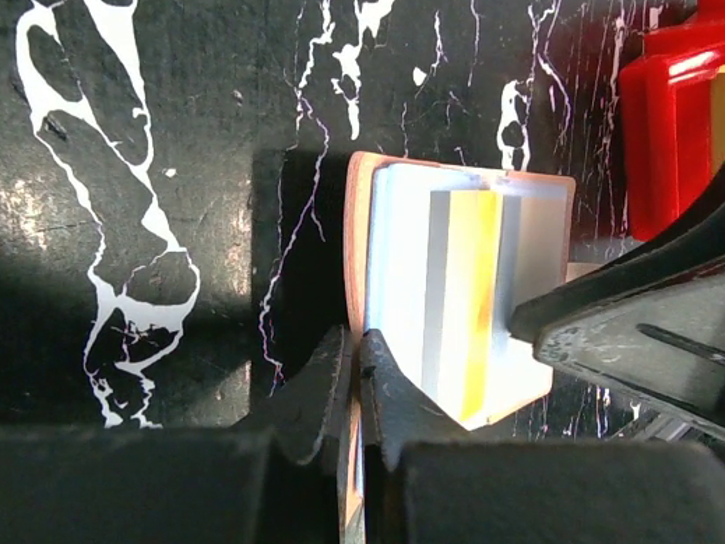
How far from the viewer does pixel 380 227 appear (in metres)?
0.151

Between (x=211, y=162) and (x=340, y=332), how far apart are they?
5.2 cm

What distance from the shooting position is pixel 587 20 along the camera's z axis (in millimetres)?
252

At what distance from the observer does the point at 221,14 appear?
0.128 metres

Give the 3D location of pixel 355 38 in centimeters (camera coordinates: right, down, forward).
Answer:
(-0.2, -6.8, 15.7)

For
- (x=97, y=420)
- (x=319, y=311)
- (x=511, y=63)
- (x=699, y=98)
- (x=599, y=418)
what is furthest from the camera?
(x=599, y=418)

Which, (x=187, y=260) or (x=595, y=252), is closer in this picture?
(x=187, y=260)

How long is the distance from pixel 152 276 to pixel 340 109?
71mm

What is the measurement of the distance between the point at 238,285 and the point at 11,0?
0.076m

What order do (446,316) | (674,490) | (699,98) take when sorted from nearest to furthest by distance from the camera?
(674,490), (446,316), (699,98)

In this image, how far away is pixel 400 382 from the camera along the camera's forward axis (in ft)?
0.334

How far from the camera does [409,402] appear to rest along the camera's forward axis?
0.302 ft

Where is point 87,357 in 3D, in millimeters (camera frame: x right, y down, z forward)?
(-60, 19, 118)

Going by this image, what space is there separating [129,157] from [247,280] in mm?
43

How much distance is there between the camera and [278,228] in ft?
0.486

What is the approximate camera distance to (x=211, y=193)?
13.3 centimetres

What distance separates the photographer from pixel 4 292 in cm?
10.5

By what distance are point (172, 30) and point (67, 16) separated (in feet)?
0.071

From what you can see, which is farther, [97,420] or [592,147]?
[592,147]

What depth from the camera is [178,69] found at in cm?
12.3

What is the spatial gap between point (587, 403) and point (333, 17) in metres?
0.263

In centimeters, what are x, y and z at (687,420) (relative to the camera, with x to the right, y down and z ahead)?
(11.3, 5.1, 18.7)

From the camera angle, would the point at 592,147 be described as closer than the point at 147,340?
No
